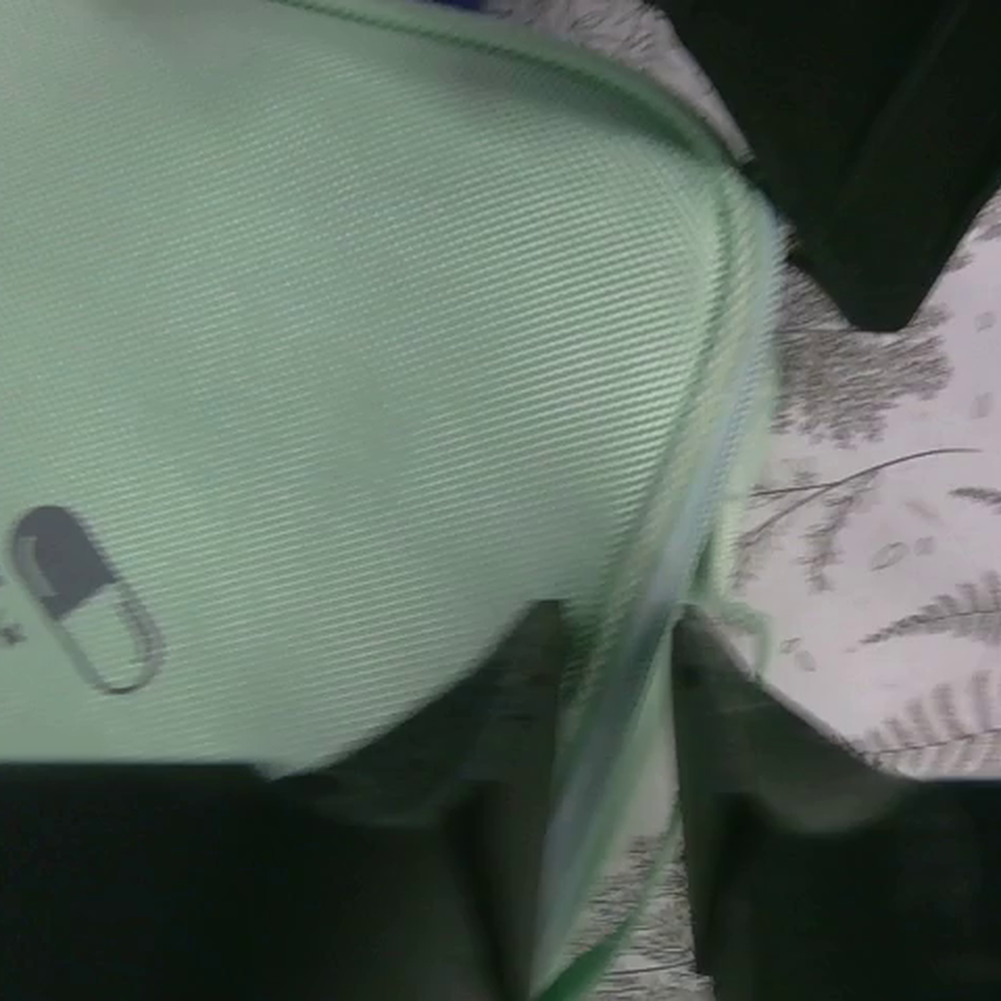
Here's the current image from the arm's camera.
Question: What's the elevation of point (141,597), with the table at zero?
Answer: 3.8 inches

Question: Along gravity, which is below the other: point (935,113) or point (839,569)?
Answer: point (839,569)

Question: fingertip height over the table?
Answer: 3.5 inches

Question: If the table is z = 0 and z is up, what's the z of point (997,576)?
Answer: 0.0 inches

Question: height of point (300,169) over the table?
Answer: 3.9 inches

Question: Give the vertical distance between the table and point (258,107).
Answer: 3.9 inches

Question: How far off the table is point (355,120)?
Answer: 3.9 inches

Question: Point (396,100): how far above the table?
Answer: 3.9 inches

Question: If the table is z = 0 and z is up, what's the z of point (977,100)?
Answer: 4.0 inches

